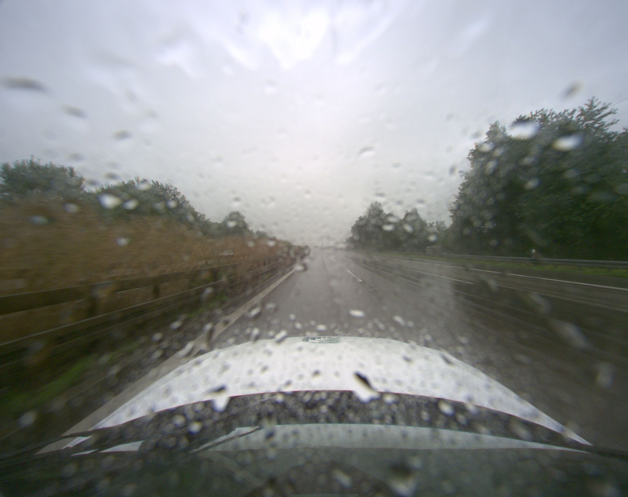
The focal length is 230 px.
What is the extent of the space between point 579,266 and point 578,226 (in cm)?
832

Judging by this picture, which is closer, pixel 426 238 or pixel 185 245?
pixel 185 245

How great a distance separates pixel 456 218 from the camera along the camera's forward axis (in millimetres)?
33722

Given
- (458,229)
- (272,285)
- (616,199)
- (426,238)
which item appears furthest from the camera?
(426,238)

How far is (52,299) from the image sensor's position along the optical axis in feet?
9.58

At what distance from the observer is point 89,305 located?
3.66m

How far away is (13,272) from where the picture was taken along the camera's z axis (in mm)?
2823

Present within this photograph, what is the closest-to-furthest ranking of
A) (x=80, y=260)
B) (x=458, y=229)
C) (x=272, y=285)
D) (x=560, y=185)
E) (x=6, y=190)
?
(x=80, y=260), (x=272, y=285), (x=560, y=185), (x=6, y=190), (x=458, y=229)

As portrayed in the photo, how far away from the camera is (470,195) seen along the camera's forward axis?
2866 centimetres

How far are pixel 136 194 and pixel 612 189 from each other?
5776cm

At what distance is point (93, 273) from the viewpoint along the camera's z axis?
11.8ft

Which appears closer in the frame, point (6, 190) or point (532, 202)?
point (532, 202)

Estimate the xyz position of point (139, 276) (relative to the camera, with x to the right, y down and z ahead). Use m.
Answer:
(-3.39, 0.55, 4.46)

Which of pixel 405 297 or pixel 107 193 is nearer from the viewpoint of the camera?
pixel 405 297

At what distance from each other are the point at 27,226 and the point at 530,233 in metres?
28.9

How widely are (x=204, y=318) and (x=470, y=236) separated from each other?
3956cm

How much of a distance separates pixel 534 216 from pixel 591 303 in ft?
66.1

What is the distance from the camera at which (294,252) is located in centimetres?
2405

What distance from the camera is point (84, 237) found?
11.2ft

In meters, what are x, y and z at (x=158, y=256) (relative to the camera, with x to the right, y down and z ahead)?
(-3.36, 0.20, 4.95)

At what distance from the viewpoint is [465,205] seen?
30004 millimetres

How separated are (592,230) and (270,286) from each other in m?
26.9

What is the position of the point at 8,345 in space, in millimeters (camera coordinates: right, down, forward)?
(-2946, 925, 2236)
